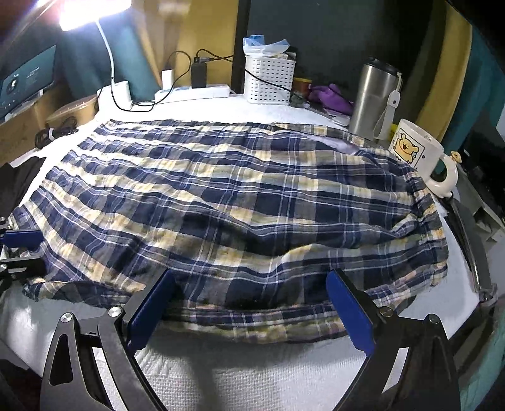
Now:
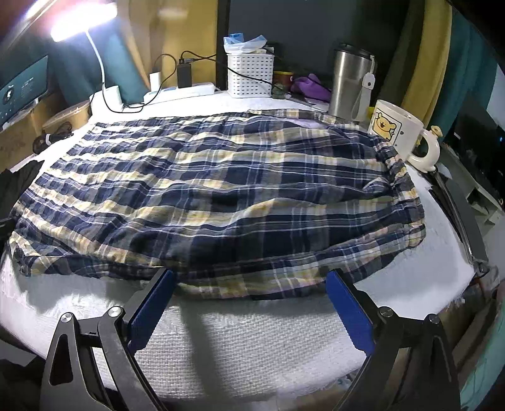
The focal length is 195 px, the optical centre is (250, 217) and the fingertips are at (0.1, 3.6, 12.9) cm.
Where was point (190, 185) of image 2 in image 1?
[217, 212]
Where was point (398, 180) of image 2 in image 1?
[427, 217]
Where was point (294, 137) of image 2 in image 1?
[328, 161]
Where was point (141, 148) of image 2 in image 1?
[156, 155]
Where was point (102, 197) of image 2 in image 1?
[110, 205]
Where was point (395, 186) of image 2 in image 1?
[424, 223]
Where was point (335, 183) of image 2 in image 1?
[368, 218]
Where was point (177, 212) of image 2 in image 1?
[206, 245]
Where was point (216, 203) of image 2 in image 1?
[250, 242]
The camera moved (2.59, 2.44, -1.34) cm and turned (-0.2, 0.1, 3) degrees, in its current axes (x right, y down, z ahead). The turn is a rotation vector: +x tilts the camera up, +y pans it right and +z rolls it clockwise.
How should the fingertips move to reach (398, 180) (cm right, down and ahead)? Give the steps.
Match in image 1: (427, 217)
Lens distortion: too large to triangulate
Estimated depth ≈ 13.5 cm
Right of the camera ≈ 13.2 cm
Down from the camera ≈ -3.3 cm
Offset = (right, down, depth) - fingertips = (13.2, -3.3, 13.5) - (0.1, 3.6, 12.9) = (13.1, -6.9, 0.6) cm
Between the fingers? no
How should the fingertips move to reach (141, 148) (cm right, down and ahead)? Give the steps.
Match in image 1: (156, 155)
Lens distortion: too large to triangulate
Estimated depth ≈ 21.1 cm
Right of the camera ≈ -13.9 cm
Down from the camera ≈ -8.8 cm
Offset = (right, down, depth) - fingertips = (-13.9, -8.8, 21.1) - (0.1, 3.6, 12.9) = (-14.0, -12.4, 8.2) cm
Between the fingers? no
